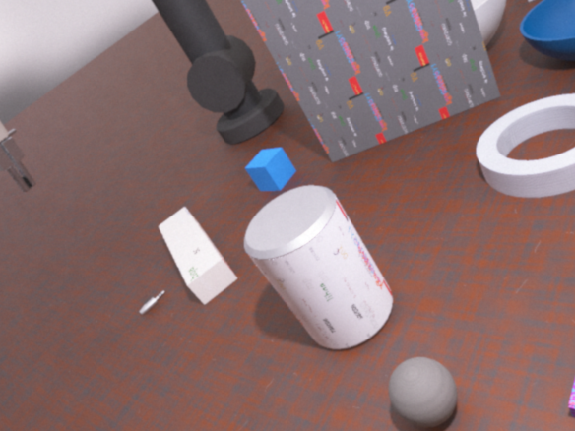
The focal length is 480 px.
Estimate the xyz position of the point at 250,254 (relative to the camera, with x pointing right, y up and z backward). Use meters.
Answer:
(-0.025, -0.027, -0.332)

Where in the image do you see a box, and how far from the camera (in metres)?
[196,256], 0.533 metres

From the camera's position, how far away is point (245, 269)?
1.725 feet

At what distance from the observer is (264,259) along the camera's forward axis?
0.320 meters

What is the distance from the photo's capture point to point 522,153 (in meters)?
0.436

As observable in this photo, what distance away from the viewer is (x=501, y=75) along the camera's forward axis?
561 millimetres

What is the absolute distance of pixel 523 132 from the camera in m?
0.445

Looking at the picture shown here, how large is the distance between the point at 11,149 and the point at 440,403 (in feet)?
3.223

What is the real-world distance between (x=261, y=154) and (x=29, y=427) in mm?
408

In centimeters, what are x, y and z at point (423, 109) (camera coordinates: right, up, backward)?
(15.4, 11.9, -54.8)

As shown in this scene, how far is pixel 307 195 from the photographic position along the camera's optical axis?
0.347 metres

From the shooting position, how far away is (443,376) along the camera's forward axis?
0.273 meters

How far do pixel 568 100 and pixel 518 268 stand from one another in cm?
17.6

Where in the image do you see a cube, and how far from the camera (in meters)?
(271, 169), 0.614 meters

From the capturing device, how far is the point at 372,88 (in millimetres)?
542

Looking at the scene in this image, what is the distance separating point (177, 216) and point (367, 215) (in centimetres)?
27.6
